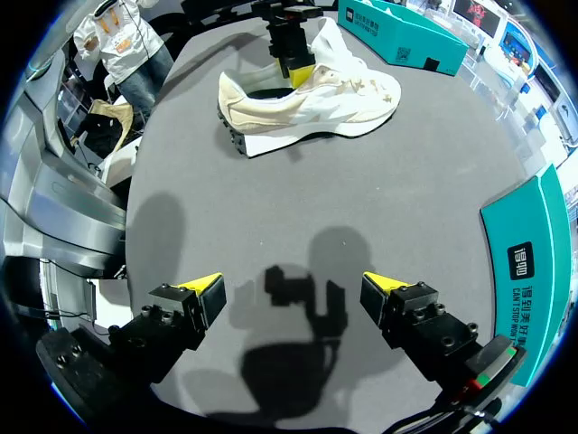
Q: More than 11 cm between the camera and point column 332, row 192?
A: yep
Q: what depth is point column 387, row 108 at
Use centimetres.
A: 24.2 cm
Q: which one closer to camera, point column 396, row 293 or point column 250, row 218?
A: point column 396, row 293
